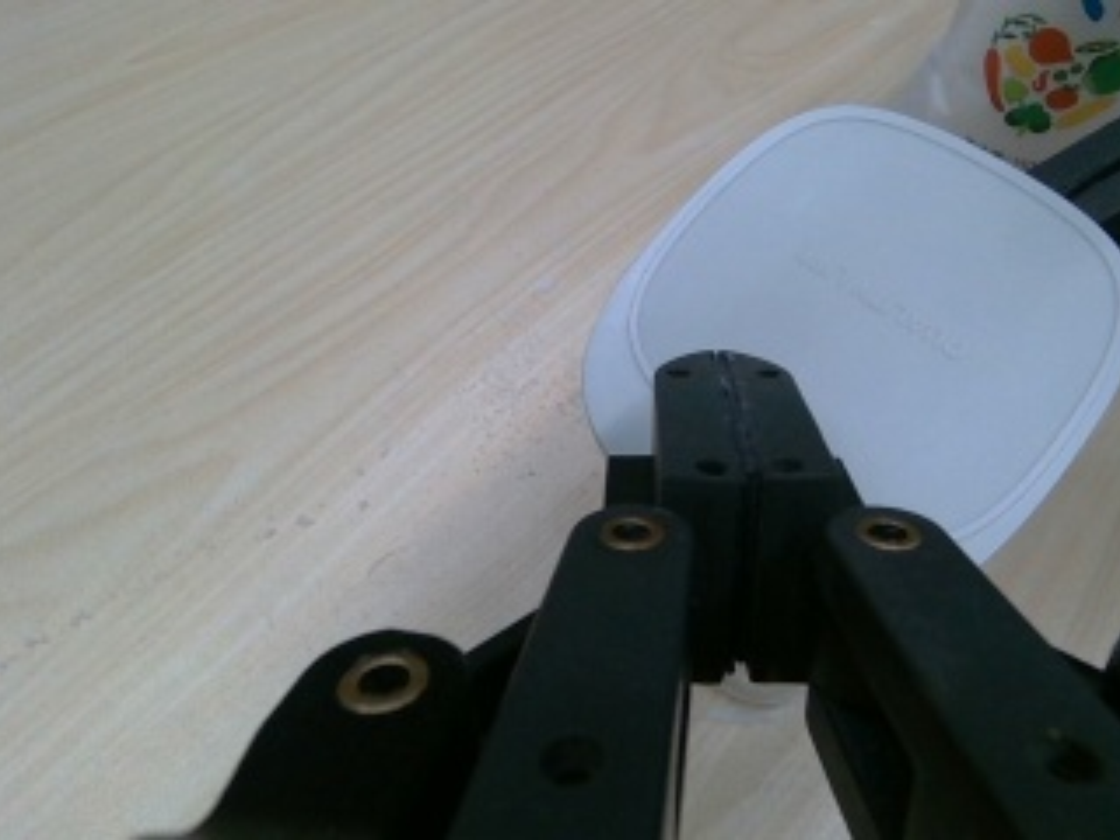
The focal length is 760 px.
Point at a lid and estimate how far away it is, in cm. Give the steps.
Pixel: (869, 257)
Edges: (645, 252), (1113, 387)
Size in pixels = sqrt((1113 - 645)^2 + (387 - 252)^2) = 487 px
Actual size ≈ 7.8 cm
Distance from the camera = focal length * actual size / size in pixels = 760 * 7.8 / 487 = 12.2 cm
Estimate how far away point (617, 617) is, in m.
0.065
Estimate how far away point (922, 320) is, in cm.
12.1
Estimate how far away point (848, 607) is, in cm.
7.1
